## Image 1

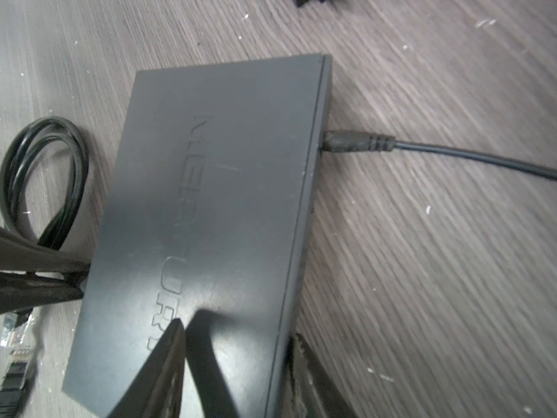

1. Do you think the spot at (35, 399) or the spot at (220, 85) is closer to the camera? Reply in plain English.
The closer one is the spot at (220, 85).
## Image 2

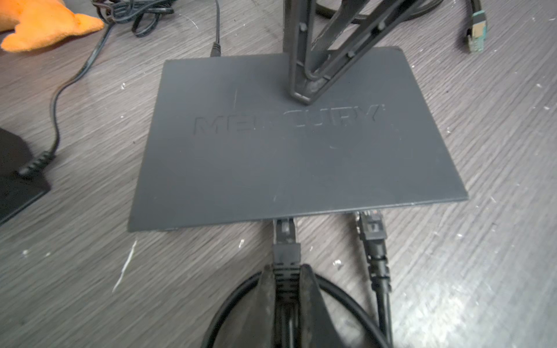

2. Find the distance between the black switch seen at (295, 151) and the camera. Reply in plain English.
Looks like 10.7 cm.
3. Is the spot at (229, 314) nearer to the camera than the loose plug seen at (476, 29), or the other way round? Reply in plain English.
The spot at (229, 314) sits closer.
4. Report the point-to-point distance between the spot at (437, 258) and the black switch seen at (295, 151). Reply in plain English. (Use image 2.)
9.6 cm
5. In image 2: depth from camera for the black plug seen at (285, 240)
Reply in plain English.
Approximately 9.2 cm.
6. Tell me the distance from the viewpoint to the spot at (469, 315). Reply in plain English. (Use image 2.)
Maybe 9.7 cm.
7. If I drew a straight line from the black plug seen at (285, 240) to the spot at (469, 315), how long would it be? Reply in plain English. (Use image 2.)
Around 10.0 cm.
